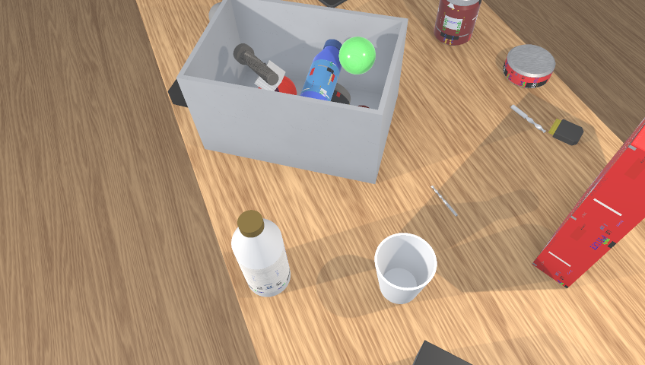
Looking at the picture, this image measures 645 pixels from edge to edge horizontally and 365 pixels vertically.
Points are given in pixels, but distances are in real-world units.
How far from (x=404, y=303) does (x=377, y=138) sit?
235 millimetres

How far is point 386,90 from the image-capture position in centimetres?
66.1

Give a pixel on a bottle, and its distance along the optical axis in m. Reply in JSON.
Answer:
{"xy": [261, 254], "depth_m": 0.580}

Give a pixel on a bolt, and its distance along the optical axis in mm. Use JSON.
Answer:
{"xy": [255, 63], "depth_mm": 735}

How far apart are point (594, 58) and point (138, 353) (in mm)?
1849

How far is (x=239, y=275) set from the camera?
2.305ft

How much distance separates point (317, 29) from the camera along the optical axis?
795 mm

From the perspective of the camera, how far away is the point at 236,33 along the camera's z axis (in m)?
0.845

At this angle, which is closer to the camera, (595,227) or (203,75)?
(595,227)

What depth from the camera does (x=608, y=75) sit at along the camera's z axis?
5.764 ft

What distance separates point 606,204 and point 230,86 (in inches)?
19.37

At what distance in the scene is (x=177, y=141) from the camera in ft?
5.453

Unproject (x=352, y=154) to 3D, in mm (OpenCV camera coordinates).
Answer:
(46, -42, 729)

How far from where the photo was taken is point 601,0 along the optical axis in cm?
198.6

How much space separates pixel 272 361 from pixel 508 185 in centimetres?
45.2

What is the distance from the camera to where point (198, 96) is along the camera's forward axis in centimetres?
71.1

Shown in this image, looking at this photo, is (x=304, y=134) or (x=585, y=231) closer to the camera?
(x=585, y=231)

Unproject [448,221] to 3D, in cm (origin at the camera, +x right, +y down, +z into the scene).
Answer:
(19.3, 6.0, 73.8)

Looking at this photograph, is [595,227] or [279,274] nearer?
[595,227]
